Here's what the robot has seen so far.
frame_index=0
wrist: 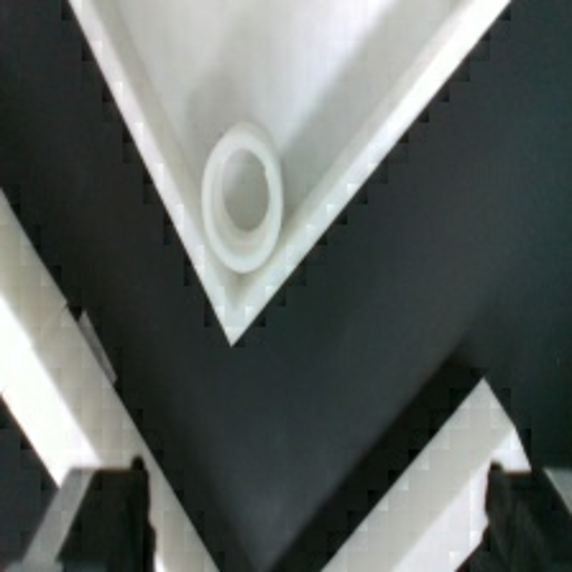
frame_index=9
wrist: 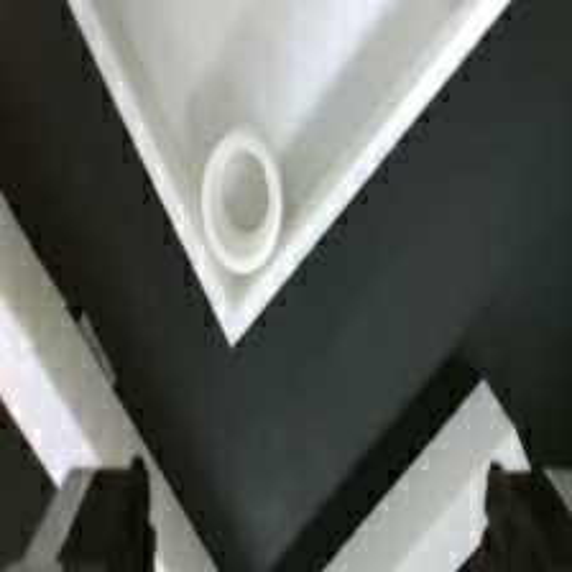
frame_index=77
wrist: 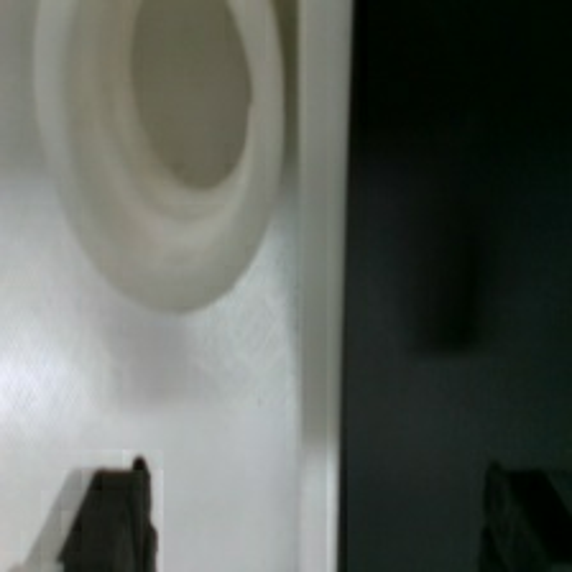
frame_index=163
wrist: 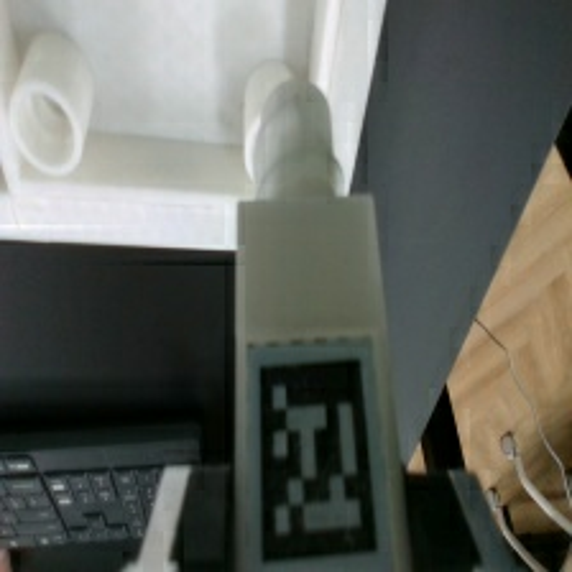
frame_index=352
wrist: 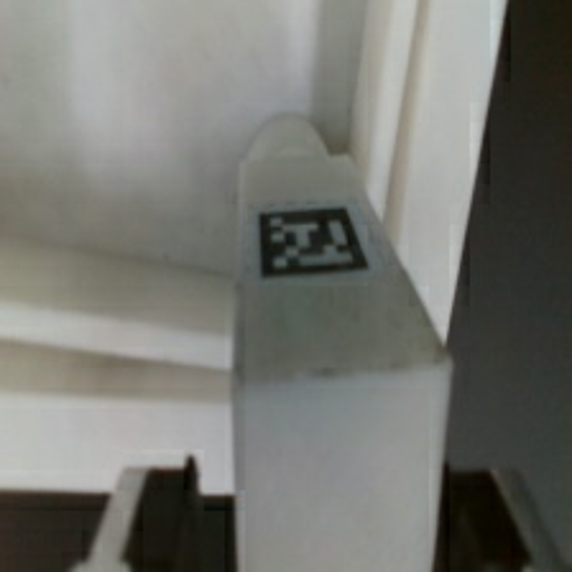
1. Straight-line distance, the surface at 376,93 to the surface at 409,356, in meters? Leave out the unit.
0.063
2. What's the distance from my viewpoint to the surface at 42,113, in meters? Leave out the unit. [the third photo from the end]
0.080
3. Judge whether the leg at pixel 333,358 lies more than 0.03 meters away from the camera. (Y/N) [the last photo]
Y
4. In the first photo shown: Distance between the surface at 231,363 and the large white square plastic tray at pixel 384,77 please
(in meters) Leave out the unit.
0.106
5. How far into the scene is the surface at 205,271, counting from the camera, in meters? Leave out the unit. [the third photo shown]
0.089
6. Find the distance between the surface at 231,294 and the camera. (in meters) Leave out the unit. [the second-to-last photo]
0.308
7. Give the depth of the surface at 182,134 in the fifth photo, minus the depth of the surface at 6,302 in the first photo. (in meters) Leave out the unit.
-0.035
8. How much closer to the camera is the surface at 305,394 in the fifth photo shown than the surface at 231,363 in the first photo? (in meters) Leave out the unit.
0.149
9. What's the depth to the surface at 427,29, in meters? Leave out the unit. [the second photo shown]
0.177
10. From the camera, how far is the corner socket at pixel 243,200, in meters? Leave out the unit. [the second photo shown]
0.186
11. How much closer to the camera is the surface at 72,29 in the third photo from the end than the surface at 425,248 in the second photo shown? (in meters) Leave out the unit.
0.117
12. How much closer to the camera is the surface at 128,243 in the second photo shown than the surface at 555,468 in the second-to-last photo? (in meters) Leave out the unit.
2.244
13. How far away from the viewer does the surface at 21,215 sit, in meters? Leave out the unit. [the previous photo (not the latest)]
0.218
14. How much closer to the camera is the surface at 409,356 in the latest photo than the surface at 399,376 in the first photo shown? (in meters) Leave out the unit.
0.151
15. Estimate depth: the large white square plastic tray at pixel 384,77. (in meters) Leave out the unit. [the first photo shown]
0.180
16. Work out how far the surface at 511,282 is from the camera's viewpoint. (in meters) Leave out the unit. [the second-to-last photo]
1.663
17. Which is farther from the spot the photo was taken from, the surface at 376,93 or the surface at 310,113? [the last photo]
surface at 310,113
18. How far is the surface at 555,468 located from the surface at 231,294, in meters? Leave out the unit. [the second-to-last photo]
2.761
